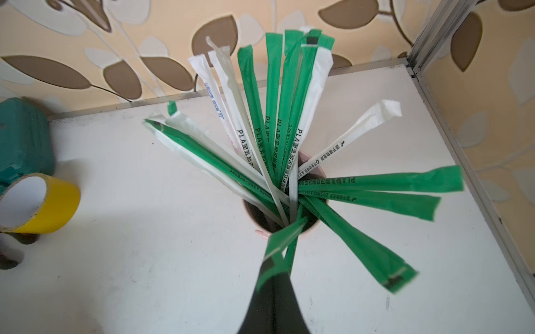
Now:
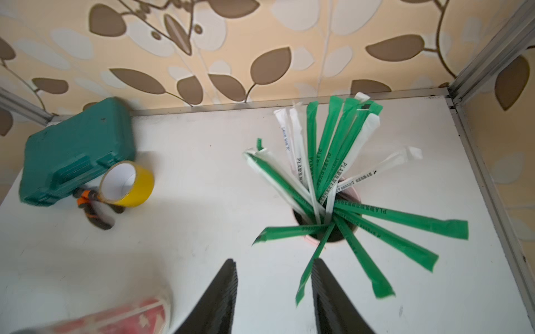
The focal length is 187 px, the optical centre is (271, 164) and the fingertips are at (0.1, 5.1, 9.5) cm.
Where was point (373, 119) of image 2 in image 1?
[324, 56]
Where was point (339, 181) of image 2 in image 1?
[301, 160]
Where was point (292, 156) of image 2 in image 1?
[230, 127]
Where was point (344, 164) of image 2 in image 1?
[299, 132]
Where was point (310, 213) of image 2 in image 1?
[269, 203]
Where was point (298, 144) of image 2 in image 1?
[232, 106]
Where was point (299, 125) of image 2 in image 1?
[224, 73]
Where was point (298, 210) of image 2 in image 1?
[251, 201]
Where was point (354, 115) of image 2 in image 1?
[299, 55]
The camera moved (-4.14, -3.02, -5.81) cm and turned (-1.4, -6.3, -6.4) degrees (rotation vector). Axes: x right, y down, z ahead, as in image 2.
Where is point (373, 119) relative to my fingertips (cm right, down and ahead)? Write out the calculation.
In image 1: (324, 56)
Lens distortion: small
With the camera's turn undone = (324, 56) rotated by (1.4, 6.3, 6.4) degrees = (361, 53)
Disparity in y = 53 − 119 = -66 px
Pixels from centre = 53 − 164 = -111 px
Depth = (focal length × move down − pixels from centre × move ahead) ÷ disparity = (187 × (-3.02) − (-111) × (-5.81)) ÷ (-66) = (-564.74 − 644.91) ÷ (-66) = -1209.65 ÷ (-66) = 18.3 cm
Right of the camera ≈ 10.0 cm
Down from the camera ≈ -4.0 cm
Offset = (right, down, depth) − fingertips = (10.0, -4.0, 18.3) − (0.1, 5.1, 9.5) = (9.9, -9.1, 8.8) cm
Would the fingertips close on that exact spot? no
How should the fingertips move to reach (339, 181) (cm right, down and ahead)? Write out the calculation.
In image 1: (301, 160)
Lens distortion: small
With the camera's turn undone = (301, 160) rotated by (1.4, 6.3, 6.4) degrees = (323, 160)
Disparity in y = 160 − 181 = -21 px
Pixels from centre = 160 − 164 = -4 px
Depth = (focal length × move down − pixels from centre × move ahead) ÷ disparity = (187 × (-3.02) − (-4) × (-5.81)) ÷ (-21) = (-564.74 − 23.24) ÷ (-21) = -587.98 ÷ (-21) = 28.0 cm
Right of the camera = (x − centre x) × depth ÷ focal length = (339 − 271) × 28.0 ÷ 187 = 10.2 cm
Down from the camera = (y − centre y) × depth ÷ focal length = (181 − 164) × 28.0 ÷ 187 = 2.5 cm
Offset = (right, down, depth) − fingertips = (10.2, 2.5, 28.0) − (0.1, 5.1, 9.5) = (10.1, -2.6, 18.5) cm
Would the fingertips close on that exact spot? no
